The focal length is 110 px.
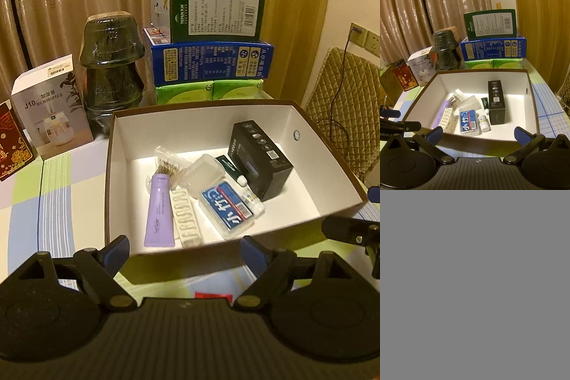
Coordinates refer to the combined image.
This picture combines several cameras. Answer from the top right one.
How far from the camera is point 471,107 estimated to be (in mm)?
380

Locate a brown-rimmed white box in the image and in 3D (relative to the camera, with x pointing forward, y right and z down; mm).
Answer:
(530,111), at (260, 146, 42)

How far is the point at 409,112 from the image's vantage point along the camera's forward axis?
0.916 feet

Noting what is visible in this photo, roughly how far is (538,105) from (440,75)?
397 mm

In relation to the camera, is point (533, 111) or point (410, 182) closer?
point (410, 182)

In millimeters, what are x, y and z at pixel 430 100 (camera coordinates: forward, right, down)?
(382, -164, 19)

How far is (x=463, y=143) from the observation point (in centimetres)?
22.1

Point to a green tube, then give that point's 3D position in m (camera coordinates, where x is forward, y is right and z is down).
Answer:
(485, 102), at (0.391, 0.036, 0.027)

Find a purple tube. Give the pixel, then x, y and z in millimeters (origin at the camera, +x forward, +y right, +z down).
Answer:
(441, 114), at (360, -117, 65)

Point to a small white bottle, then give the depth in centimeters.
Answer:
(483, 121), 31.8 centimeters

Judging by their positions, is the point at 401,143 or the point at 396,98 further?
the point at 396,98

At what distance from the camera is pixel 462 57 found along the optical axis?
1.723 feet

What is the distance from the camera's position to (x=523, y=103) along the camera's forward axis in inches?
14.54

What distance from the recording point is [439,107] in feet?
1.41

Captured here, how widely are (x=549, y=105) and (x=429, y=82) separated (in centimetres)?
45.7

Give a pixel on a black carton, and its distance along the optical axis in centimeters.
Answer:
(495, 102), 29.3 centimeters

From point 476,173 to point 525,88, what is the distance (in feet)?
1.17

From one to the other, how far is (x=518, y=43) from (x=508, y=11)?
0.468 ft

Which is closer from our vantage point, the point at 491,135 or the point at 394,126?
the point at 394,126

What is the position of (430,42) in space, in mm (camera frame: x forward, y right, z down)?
(1269, -596, -719)

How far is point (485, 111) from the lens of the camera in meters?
0.36

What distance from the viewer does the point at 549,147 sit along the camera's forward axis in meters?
0.06
